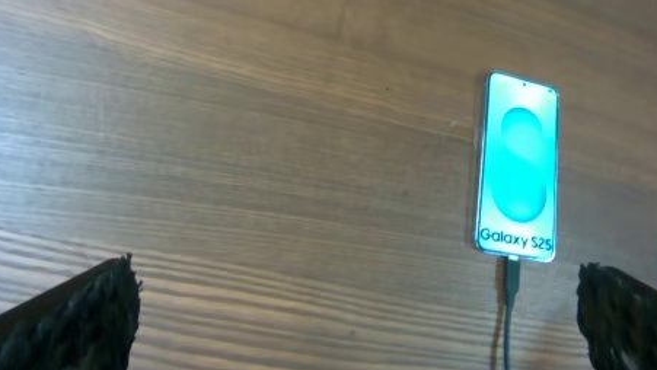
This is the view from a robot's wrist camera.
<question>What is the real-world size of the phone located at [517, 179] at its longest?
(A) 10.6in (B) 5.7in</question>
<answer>B</answer>
